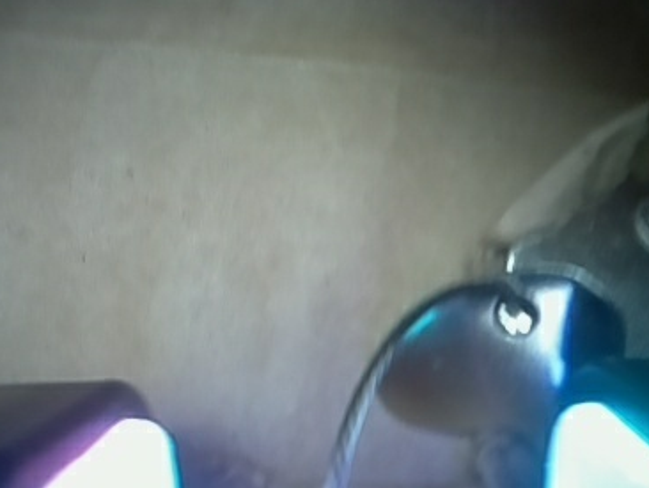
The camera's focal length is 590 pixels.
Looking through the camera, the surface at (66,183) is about 0.087 m away.
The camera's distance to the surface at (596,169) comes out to 0.079 m.
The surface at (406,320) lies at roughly 0.083 m from the camera.
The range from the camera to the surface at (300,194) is 0.088 m.
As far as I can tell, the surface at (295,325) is 0.084 m from the camera.
